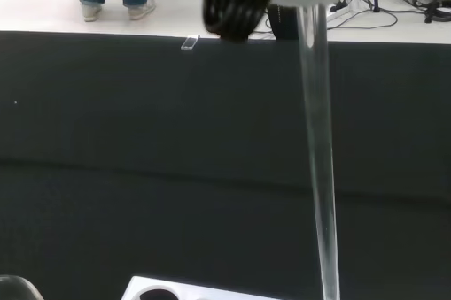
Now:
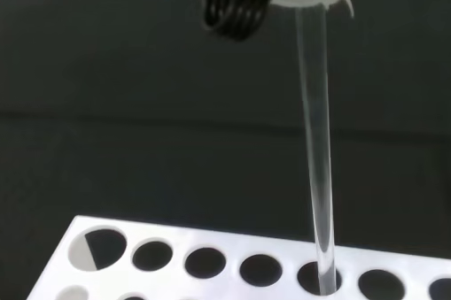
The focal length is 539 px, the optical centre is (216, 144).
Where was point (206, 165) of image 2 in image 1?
[237, 223]
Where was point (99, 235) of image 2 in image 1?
[150, 296]
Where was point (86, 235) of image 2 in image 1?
[141, 295]
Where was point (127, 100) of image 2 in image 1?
[162, 155]
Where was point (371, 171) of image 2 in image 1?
[389, 234]
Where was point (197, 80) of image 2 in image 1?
[226, 138]
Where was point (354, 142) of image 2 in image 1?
[374, 206]
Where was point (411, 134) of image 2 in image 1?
[426, 200]
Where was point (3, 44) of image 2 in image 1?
[47, 96]
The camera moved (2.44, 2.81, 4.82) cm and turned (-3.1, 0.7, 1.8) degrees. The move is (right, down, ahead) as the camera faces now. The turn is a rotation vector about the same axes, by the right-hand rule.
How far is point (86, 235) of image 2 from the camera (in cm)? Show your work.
In image 1: (141, 295)
Lens distortion: small
Without the rotation = (141, 295) rotated by (3.1, -0.7, -1.8) degrees = (140, 267)
Parallax in x = 140 - 86 = 54 px
Pixels from centre = 140 - 216 = -76 px
Depth = (focal length × move right - pixels from centre × move ahead) / parallax = (539 × 2.44 - (-76) × 4.82) / 54 = (1315.16 - (-366.32)) / 54 = 1681.48 / 54 = 31.1 cm
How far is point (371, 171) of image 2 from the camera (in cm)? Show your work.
In image 1: (389, 234)
Lens distortion: small
Without the rotation = (389, 234) rotated by (3.1, -0.7, -1.8) degrees = (383, 199)
Parallax in y = 199 - 171 = 28 px
Pixels from centre = 199 - 144 = 55 px
Depth = (focal length × move down - pixels from centre × move ahead) / parallax = (539 × 2.81 - 55 × 4.82) / 28 = (1514.59 - 265.1) / 28 = 1249.49 / 28 = 44.6 cm
